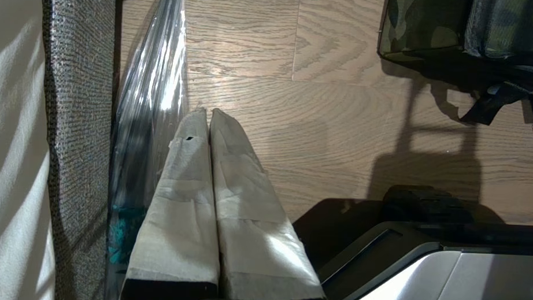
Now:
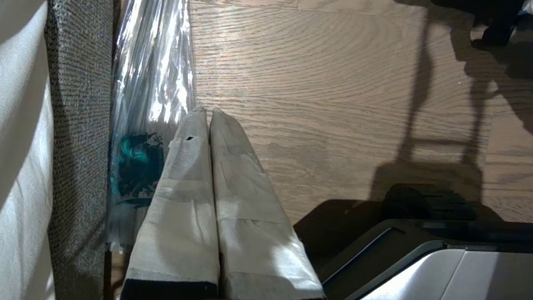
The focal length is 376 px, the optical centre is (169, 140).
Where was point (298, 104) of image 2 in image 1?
[291, 171]
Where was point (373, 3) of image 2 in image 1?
[364, 74]
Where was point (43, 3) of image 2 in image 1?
[48, 160]
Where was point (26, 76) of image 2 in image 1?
[32, 245]
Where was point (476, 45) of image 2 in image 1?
[463, 120]
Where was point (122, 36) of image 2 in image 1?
[121, 108]
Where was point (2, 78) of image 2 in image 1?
[11, 263]
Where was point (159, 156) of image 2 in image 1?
hidden
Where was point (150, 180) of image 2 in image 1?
hidden
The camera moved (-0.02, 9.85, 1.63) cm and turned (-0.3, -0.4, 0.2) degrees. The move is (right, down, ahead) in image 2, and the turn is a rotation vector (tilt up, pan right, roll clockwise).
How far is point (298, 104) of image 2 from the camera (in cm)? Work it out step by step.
Match in image 1: (291, 171)
Lens distortion: small
With the camera's turn undone = (291, 171) rotated by (0.3, 0.4, -0.2) degrees = (294, 169)
Parallax in y = 169 - 104 = 65 px
Pixels from centre = 169 - 140 = 29 px
Depth = (focal length * move down - pixels from centre * move ahead) / parallax = (376 * 9.85 - 29 * 1.63) / 65 = (3703.6 - 47.27) / 65 = 3656.33 / 65 = 56.3 cm
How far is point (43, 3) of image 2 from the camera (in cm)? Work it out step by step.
Match in image 1: (48, 160)
Lens distortion: small
With the camera's turn undone = (48, 160) rotated by (0.3, 0.4, -0.2) degrees = (51, 158)
Parallax in y = 158 - 3 = 155 px
Pixels from centre = 158 - 140 = 18 px
Depth = (focal length * move down - pixels from centre * move ahead) / parallax = (376 * 9.85 - 18 * 1.63) / 155 = (3703.6 - 29.34) / 155 = 3674.26 / 155 = 23.7 cm
